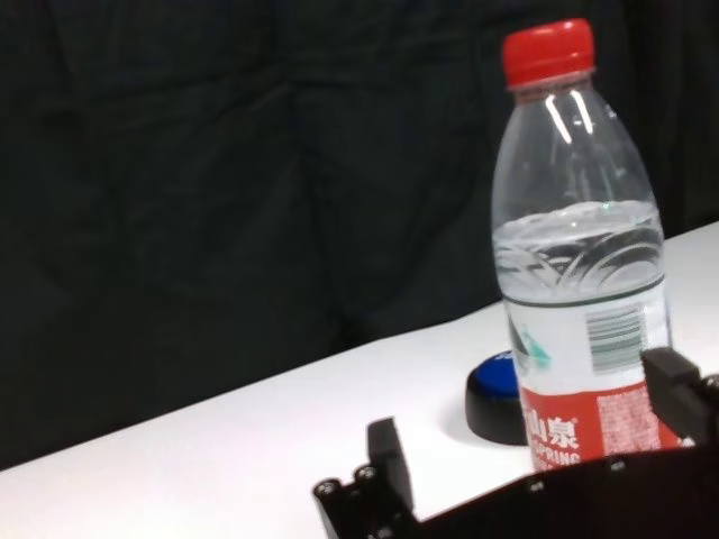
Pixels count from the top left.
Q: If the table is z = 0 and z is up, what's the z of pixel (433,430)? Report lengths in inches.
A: 0.0 in.
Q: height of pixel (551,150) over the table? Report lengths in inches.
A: 7.1 in.
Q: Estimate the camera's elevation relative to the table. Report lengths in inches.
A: 8.1 in.
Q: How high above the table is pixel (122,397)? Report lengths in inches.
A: 1.1 in.
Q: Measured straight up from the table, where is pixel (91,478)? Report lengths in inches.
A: 0.0 in.
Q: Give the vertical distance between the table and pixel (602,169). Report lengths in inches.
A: 6.7 in.
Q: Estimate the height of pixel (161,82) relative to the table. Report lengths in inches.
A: 10.5 in.
